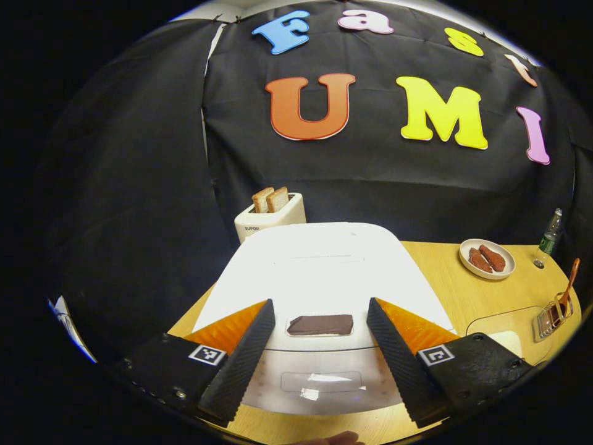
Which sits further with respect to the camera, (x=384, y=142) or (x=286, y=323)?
(x=384, y=142)

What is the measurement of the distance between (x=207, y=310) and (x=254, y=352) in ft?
0.30

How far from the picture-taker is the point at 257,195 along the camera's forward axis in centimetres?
47.4

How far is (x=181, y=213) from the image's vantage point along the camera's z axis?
2.105 feet

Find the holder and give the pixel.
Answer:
(553, 317)

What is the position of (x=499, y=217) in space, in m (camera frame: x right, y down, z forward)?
(0.793, -0.029, 0.465)

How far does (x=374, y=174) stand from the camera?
60.5 cm

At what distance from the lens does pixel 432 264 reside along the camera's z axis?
0.42 m

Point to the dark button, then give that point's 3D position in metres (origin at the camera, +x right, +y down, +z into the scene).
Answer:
(319, 325), at (0.016, 0.096, 0.141)

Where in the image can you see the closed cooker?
(323, 272)

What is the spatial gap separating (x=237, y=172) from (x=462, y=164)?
83.5 centimetres

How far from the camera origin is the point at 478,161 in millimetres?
438

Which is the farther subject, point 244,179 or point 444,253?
point 244,179

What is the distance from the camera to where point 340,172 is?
0.63m

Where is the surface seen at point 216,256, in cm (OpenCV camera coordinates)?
(-34.6, 16.1, 78.2)

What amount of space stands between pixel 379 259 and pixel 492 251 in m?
0.52

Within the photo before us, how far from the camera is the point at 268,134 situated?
633mm

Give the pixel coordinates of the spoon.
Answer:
[569, 285]

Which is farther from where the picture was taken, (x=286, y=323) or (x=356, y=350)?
(x=286, y=323)

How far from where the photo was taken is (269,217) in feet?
1.40

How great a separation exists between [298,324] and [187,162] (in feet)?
2.33
